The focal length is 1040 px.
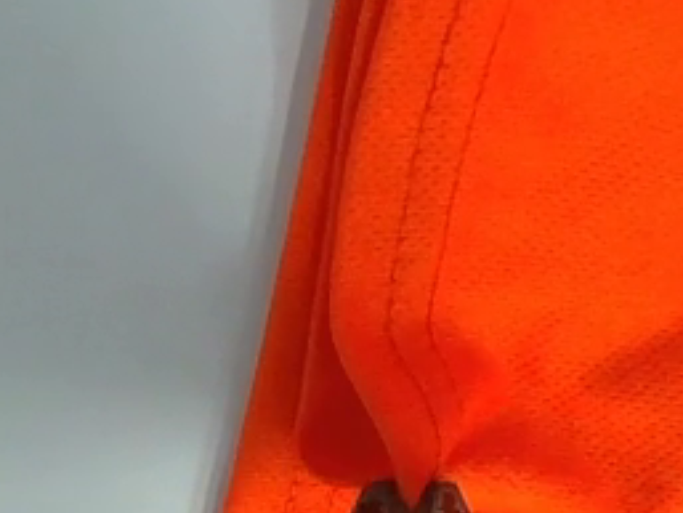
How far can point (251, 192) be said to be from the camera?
0.484 ft

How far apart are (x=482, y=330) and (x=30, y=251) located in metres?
0.064

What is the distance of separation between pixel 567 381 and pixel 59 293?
7.5 centimetres

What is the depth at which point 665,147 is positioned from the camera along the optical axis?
15.0 centimetres

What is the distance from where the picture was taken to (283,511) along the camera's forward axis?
16.1cm

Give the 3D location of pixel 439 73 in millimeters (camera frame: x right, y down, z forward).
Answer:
(13, -24, 136)

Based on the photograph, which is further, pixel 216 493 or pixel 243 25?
pixel 216 493

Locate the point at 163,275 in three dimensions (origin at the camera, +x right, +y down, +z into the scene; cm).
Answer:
(-2.5, 0.3, 15.0)

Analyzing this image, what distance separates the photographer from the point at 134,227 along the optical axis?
14.7cm

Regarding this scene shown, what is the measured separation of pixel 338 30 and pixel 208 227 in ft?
0.108

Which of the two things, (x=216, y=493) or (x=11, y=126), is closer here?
(x=11, y=126)

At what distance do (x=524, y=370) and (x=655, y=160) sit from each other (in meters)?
0.036

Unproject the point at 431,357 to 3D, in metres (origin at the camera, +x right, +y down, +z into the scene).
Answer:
(0.013, 0.014, 0.148)

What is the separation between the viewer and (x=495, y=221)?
0.145 meters

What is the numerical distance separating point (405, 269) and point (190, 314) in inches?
1.30

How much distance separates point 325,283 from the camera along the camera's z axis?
0.477 ft

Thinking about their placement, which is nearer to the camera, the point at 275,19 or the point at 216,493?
the point at 275,19

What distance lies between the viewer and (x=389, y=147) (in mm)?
138

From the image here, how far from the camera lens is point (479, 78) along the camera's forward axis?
0.453 feet

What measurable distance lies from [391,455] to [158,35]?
6.5 centimetres

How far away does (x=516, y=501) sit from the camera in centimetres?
15.8
